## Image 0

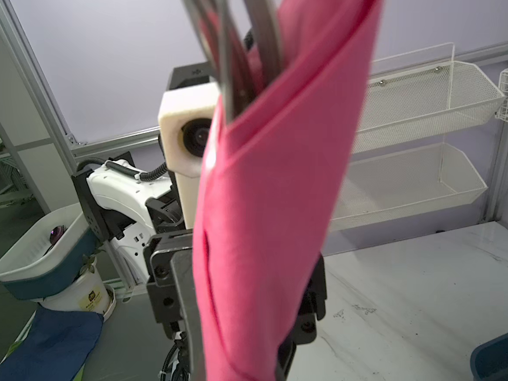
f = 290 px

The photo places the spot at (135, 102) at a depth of 25.0 in.
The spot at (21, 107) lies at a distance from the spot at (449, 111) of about 41.8 in.
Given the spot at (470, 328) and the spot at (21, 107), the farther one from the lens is the spot at (21, 107).
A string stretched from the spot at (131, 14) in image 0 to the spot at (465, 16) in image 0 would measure 26.2 in.
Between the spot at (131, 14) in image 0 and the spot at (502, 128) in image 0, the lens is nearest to the spot at (131, 14) in image 0.
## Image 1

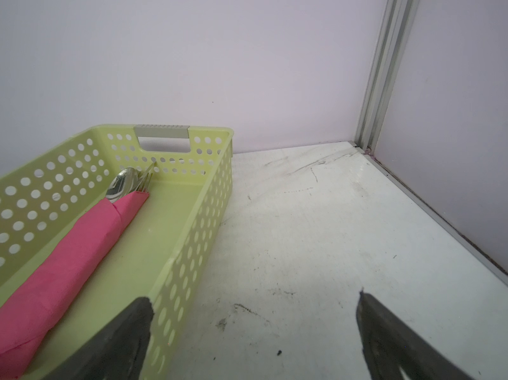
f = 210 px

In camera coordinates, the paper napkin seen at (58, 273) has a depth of 7.5 in.
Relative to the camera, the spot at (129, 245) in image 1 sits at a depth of 9.4 in.
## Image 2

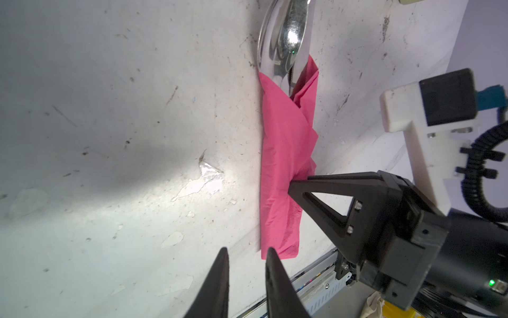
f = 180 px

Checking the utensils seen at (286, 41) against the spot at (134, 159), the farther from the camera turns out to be the utensils seen at (286, 41).
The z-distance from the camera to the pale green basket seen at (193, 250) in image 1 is 6.6 in.
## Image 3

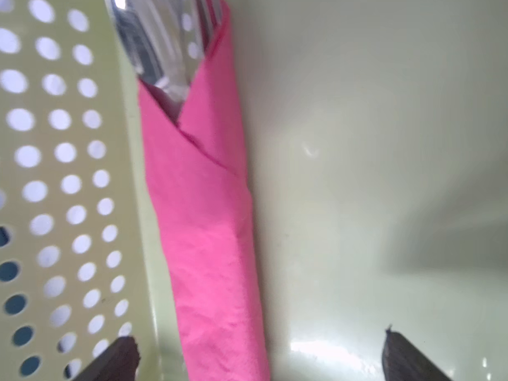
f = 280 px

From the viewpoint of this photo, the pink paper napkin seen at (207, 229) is 4.6 in away.
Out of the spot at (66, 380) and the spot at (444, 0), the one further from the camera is the spot at (66, 380).
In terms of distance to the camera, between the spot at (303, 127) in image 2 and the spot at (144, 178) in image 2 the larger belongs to the spot at (303, 127) in image 2.
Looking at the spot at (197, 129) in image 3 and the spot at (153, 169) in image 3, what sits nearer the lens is the spot at (197, 129) in image 3.
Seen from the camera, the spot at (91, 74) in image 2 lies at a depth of 3.7 in.
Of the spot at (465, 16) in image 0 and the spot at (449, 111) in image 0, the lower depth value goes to the spot at (449, 111) in image 0.
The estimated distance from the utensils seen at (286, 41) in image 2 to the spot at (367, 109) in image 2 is 7.4 in.
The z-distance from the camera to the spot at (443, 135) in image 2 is 4.8 in.
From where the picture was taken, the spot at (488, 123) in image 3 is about 3.4 in away.
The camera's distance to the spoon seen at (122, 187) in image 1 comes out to 11.1 in.
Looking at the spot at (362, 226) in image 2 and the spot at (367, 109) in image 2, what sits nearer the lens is the spot at (362, 226) in image 2.
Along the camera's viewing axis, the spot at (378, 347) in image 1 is 3.2 in out.
